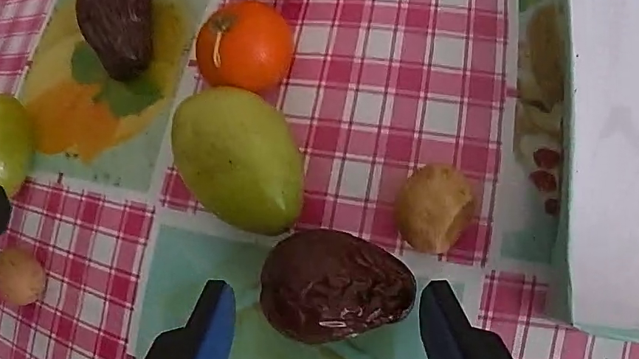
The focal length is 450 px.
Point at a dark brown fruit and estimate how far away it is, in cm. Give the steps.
Position in the image: (327, 286)
Edge pixels: (337, 231), (337, 340)
Apparent size = 340 - 231 = 109 px
Real size ≈ 3.1 cm
Distance from the camera = focal length * real size / apparent size = 450 * 3.1 / 109 = 12.8 cm
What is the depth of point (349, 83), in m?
0.166
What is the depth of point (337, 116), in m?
0.164
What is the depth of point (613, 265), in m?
0.126
